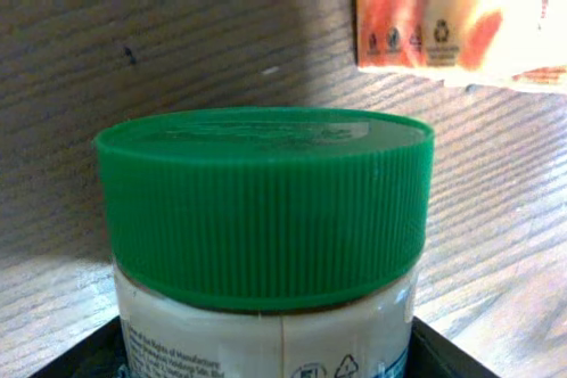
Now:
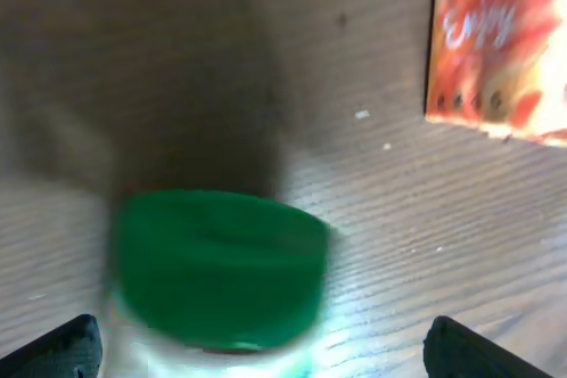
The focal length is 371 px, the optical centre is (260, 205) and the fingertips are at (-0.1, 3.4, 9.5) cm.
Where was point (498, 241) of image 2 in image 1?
[465, 216]
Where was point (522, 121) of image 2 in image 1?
[479, 58]
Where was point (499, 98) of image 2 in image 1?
[445, 29]
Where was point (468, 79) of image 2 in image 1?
[403, 7]
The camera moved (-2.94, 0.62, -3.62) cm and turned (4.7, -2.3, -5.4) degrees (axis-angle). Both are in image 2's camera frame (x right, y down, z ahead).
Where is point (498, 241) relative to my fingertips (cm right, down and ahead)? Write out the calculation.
Match in image 1: (465, 216)
Lens distortion: small
Without the rotation = (465, 216) rotated by (-4.7, 2.3, 5.4) degrees = (483, 268)
Disparity in y = 268 - 241 = 27 px
Pixels from centre = 268 - 205 = 63 px
Depth = (focal length · move down - pixels from centre · move ahead) / disparity = (371 · 0.62 - 63 · (-3.62)) / 27 = (230.02 - (-228.06)) / 27 = 458.08 / 27 = 17.0 cm
Right of the camera = (x - centre x) · depth / focal length = (498 - 260) · 17.0 / 371 = 10.9 cm
Down from the camera = (y - centre y) · depth / focal length = (241 - 205) · 17.0 / 371 = 1.6 cm
Offset = (right, down, depth) - fingertips = (10.9, 1.6, 17.0) - (-0.1, 3.4, 9.5) = (11.0, -1.8, 7.5) cm
Between the fingers? no
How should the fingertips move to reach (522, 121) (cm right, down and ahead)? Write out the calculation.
Match in image 1: (479, 58)
Lens distortion: small, but there's too little parallax to triangulate reliably
Depth by eye ≈ 10.8 cm
Right of the camera = (x - centre x) · depth / focal length = (522 - 260) · 10.8 / 371 = 7.6 cm
Down from the camera = (y - centre y) · depth / focal length = (121 - 205) · 10.8 / 371 = -2.4 cm
Offset = (right, down, depth) - fingertips = (7.6, -2.4, 10.8) - (-0.1, 3.4, 9.5) = (7.7, -5.8, 1.3) cm
Between the fingers? no
